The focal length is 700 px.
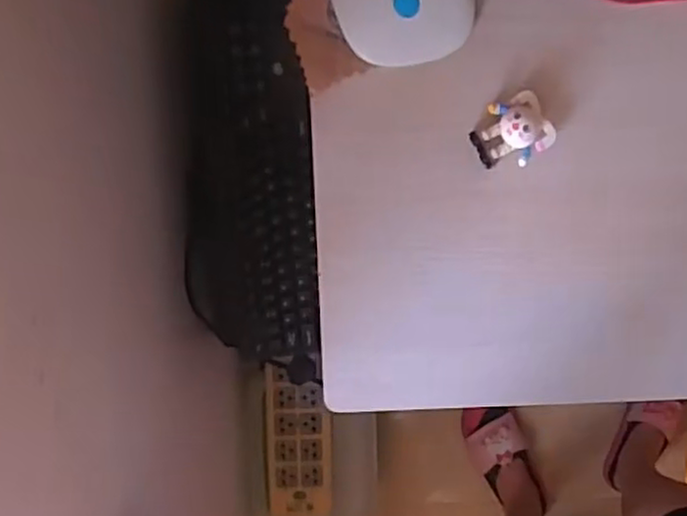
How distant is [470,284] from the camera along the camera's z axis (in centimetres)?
59.9

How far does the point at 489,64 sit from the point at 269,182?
33.1cm

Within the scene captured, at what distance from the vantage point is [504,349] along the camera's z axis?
596 millimetres

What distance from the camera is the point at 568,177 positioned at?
0.584 meters

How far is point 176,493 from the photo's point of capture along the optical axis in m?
1.070

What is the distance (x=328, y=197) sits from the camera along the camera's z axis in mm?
591

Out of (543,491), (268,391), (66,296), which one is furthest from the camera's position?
(543,491)

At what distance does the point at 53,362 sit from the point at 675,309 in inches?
20.35

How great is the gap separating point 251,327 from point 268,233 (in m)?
0.109

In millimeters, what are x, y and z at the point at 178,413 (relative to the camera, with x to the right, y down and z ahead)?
(-237, 233, 1077)

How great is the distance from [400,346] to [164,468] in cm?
60.1

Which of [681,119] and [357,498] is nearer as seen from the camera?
[681,119]

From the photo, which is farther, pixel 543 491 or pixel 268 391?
pixel 543 491

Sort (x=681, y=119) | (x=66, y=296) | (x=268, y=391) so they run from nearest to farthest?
(x=681, y=119) → (x=66, y=296) → (x=268, y=391)

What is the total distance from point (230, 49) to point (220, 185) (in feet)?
0.474

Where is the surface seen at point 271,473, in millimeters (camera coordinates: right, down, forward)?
(-108, 329, 1074)

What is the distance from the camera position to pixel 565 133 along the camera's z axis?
1.896 ft

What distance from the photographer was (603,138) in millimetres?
576

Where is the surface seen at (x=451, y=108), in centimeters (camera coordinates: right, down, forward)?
(9.0, -12.1, 58.6)

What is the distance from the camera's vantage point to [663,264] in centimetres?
57.0

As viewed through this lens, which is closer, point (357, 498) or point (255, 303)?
point (255, 303)

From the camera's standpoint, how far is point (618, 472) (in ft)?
3.764

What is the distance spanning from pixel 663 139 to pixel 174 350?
0.743 metres
